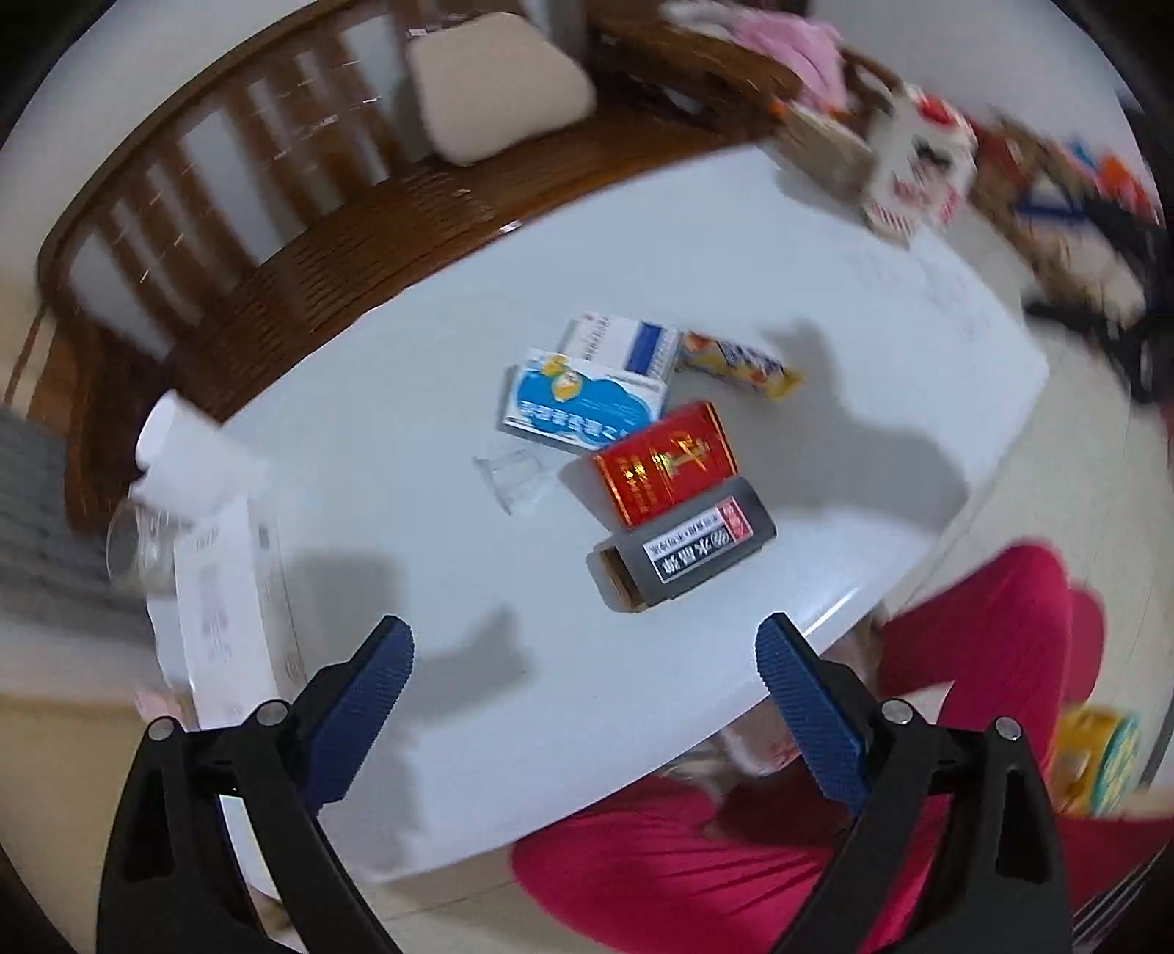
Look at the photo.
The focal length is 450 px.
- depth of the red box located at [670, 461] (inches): 11.1
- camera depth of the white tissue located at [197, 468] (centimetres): 27.1
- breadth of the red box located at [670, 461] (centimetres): 5.4
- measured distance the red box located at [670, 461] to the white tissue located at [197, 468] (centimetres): 37.4
